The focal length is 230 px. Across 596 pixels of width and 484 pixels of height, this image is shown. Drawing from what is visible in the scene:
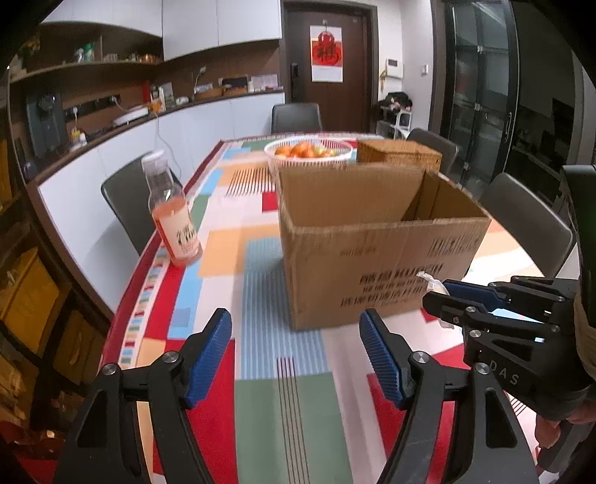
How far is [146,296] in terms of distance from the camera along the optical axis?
31.0 cm

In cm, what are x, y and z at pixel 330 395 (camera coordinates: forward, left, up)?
(20.8, -3.7, -15.0)

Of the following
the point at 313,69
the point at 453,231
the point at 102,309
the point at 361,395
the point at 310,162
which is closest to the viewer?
the point at 453,231

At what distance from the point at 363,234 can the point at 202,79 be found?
232.4cm

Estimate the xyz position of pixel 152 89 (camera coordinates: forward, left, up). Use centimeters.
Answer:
(145.7, 137.2, 157.4)

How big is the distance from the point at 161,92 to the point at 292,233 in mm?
1847

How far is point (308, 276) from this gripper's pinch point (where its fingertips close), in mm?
71

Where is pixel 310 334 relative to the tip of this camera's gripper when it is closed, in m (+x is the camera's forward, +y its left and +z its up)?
(0.136, -0.019, -0.064)

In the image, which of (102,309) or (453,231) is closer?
(453,231)

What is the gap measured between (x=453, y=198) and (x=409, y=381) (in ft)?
0.904

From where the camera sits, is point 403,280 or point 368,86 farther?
point 368,86

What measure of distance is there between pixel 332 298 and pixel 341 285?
0.068 feet

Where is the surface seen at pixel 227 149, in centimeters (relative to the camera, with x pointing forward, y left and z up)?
(92.5, 30.2, 46.5)

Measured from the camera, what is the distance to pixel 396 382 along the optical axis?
67mm

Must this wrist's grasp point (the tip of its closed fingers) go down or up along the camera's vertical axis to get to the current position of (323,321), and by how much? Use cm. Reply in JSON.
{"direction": "down", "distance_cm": 4.4}

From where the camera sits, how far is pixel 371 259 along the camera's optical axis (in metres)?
0.194

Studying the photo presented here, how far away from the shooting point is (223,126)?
1695 millimetres

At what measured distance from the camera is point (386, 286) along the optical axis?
8.83 inches

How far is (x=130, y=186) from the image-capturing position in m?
0.634

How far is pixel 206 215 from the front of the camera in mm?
484

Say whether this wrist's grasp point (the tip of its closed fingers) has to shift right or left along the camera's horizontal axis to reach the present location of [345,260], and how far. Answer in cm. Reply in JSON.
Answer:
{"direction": "right", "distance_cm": 4.3}

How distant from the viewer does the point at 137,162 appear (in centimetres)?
67.9

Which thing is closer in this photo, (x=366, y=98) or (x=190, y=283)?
(x=190, y=283)

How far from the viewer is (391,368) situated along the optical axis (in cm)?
7.4

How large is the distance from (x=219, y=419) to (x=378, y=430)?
0.165m

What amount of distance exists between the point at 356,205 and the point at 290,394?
0.262 m

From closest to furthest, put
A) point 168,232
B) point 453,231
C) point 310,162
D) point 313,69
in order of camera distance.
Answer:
point 453,231
point 168,232
point 310,162
point 313,69
